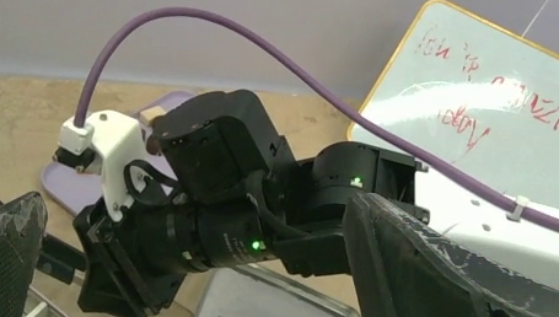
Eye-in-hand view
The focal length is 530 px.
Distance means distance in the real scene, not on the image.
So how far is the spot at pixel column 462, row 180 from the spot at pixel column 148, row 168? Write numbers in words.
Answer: twenty-one centimetres
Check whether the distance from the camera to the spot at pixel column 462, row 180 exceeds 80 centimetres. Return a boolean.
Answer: false
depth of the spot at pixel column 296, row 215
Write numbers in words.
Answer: thirty-four centimetres
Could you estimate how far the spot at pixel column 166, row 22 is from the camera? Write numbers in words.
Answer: seventy-nine centimetres
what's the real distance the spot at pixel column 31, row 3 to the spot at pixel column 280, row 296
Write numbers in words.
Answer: fifty-two centimetres
